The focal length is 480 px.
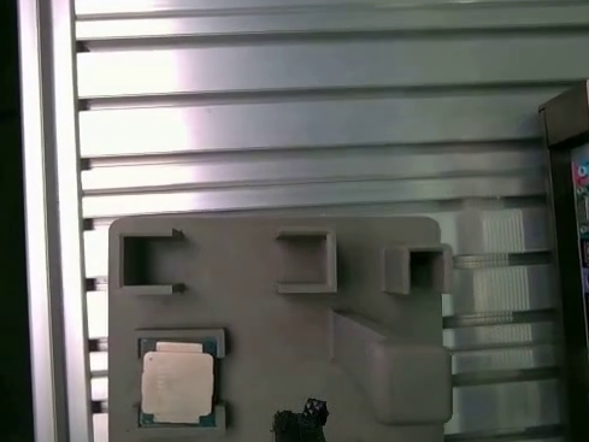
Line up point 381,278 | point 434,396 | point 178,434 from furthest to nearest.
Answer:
point 381,278 → point 178,434 → point 434,396

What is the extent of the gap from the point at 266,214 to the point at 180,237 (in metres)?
0.059

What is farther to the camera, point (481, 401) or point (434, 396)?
point (481, 401)

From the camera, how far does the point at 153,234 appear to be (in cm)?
26.9

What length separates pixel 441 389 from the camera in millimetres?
174

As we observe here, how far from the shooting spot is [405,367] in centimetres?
17.3

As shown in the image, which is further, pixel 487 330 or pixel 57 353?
pixel 487 330

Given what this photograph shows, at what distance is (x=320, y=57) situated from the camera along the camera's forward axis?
331 mm

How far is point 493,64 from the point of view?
34.3 centimetres

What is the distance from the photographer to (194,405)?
28.3 cm

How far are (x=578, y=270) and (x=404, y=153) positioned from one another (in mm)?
137

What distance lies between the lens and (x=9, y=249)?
108.2 cm

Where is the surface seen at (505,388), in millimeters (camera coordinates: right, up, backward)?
(144, -114, -326)

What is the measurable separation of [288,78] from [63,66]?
151 mm

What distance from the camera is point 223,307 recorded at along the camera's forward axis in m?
0.305

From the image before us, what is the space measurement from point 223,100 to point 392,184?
0.127 meters

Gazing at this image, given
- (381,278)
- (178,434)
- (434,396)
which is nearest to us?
(434,396)

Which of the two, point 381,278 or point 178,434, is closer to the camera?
point 178,434

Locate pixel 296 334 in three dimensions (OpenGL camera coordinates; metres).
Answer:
(0.001, -0.074, -0.308)

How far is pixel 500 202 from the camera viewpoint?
1.105 feet

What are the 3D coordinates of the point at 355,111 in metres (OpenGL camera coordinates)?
(0.041, 0.074, -0.331)

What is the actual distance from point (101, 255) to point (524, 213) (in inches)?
11.35

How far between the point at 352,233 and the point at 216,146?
0.107 metres
